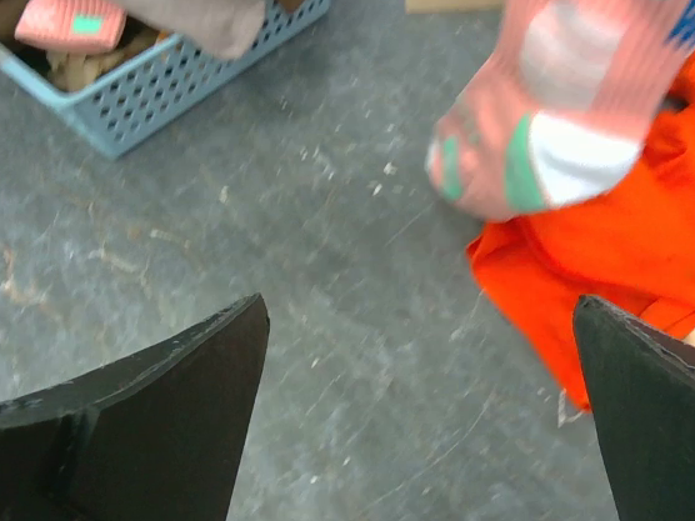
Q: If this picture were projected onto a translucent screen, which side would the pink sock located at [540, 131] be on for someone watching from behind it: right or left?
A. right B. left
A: B
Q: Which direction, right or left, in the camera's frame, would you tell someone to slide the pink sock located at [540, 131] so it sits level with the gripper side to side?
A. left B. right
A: A
